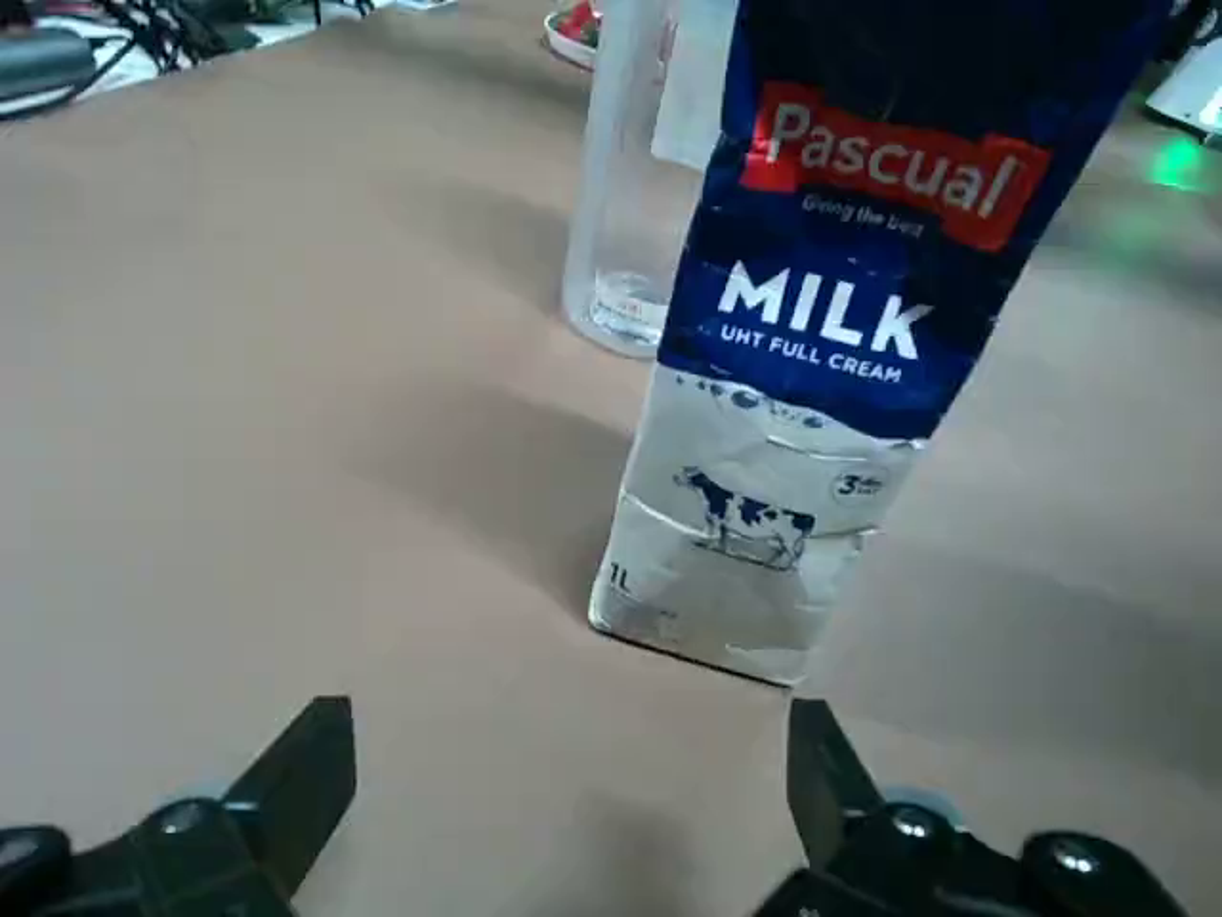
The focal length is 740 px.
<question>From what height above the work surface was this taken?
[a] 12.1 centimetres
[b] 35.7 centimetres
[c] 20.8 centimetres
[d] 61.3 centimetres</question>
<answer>c</answer>
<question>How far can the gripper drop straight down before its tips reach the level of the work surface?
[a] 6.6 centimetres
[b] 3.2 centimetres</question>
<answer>a</answer>
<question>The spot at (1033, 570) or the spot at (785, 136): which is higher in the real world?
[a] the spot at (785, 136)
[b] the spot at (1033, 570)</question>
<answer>a</answer>
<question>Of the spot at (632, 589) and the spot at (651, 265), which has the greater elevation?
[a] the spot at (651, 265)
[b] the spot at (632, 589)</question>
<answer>a</answer>
